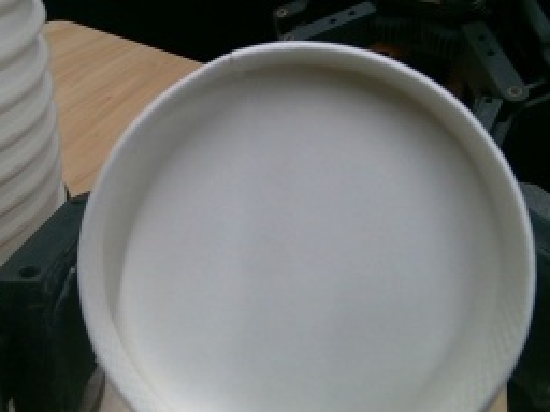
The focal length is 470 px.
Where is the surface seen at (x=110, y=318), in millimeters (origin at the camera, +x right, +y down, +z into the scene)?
(-27, 18, 74)

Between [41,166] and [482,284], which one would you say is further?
[41,166]

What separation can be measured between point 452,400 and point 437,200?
0.032 meters

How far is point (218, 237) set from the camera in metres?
0.083

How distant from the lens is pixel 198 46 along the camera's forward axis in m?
1.062

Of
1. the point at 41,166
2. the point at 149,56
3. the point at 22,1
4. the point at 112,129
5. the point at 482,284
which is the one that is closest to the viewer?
the point at 482,284

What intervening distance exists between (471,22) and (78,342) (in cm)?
20.0

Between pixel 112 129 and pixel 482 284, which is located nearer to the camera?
pixel 482 284

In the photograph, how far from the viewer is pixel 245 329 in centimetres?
8.3

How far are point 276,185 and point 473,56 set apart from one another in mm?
148

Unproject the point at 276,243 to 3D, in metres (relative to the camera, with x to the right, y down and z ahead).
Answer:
(0.000, 0.007, 0.084)

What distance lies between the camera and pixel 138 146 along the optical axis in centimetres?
7.5

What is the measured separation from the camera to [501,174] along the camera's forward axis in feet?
0.250

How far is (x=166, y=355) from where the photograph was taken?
0.080 meters

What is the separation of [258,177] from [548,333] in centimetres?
5.3

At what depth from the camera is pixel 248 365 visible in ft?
0.269

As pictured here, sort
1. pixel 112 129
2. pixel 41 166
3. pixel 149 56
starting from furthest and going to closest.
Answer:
pixel 149 56 → pixel 112 129 → pixel 41 166

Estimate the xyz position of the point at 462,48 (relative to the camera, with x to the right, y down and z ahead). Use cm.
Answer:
(7.9, -6.7, 20.0)

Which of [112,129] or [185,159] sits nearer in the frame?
[185,159]

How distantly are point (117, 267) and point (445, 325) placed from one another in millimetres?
56

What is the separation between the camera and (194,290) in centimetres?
8.3

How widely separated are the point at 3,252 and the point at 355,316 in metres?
0.120

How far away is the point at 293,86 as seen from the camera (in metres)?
0.081
